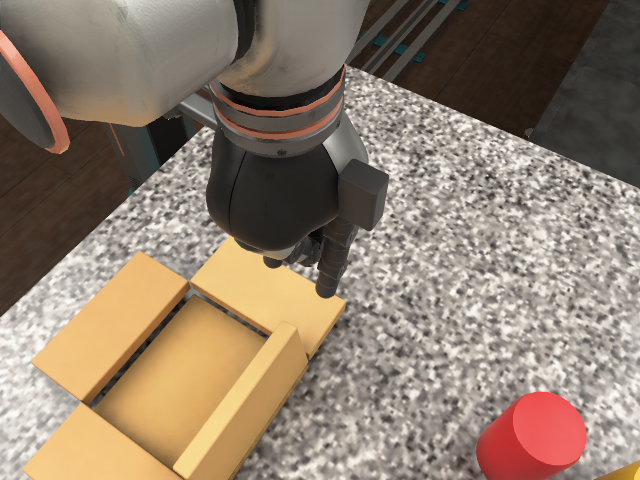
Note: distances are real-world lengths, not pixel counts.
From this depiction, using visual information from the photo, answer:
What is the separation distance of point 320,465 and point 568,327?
0.257m

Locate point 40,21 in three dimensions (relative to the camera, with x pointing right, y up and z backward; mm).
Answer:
(-65, 51, -126)

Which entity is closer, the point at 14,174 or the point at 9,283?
the point at 9,283

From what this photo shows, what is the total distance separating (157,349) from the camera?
1.565 ft

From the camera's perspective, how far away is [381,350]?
48.4 cm

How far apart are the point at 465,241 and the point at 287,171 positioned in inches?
13.60

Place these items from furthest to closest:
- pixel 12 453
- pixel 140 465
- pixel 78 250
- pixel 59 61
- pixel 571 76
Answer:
pixel 571 76 > pixel 78 250 > pixel 12 453 > pixel 140 465 > pixel 59 61

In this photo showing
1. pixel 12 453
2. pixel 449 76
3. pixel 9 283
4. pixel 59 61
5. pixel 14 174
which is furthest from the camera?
pixel 449 76

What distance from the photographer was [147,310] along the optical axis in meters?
0.472

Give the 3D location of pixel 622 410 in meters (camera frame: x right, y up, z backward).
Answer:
(0.255, -0.144, -0.457)

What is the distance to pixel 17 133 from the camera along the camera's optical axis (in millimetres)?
2043

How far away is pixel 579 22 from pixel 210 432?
2.678m

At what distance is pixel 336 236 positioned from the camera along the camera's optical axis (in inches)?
13.60

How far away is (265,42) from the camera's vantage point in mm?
166

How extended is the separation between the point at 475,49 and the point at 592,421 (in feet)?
7.142

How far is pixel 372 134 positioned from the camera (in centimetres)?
63.0

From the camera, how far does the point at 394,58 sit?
230.7 centimetres

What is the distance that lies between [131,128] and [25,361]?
2.978 feet

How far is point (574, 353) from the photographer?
48.5cm

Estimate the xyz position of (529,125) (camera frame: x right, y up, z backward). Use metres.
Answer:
(0.810, 0.443, -2.097)

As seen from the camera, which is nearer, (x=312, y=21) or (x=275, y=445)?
(x=312, y=21)

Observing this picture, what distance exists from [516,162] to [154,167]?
41.06 inches
